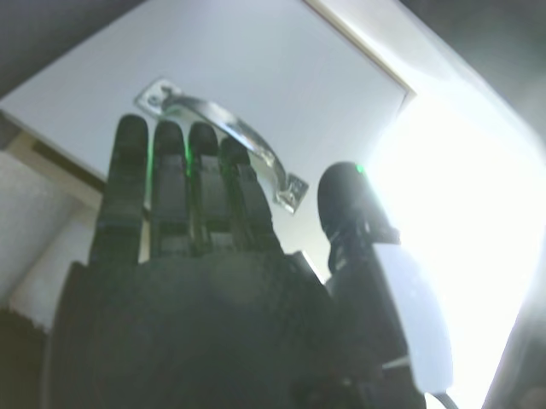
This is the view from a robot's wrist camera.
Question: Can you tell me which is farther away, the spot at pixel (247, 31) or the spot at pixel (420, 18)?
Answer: The spot at pixel (420, 18).

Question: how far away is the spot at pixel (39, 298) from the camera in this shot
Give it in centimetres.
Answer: 35.2 cm.

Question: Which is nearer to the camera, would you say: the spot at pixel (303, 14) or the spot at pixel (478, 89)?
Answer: The spot at pixel (303, 14).

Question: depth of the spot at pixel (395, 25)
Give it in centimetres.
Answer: 53.4 cm.

